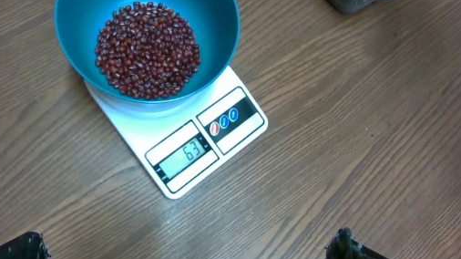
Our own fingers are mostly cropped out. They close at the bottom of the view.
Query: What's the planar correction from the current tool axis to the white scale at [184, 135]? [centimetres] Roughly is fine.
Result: Left by 1 centimeter, down by 6 centimeters.
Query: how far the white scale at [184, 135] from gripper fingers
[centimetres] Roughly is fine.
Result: Approximately 24 centimeters.
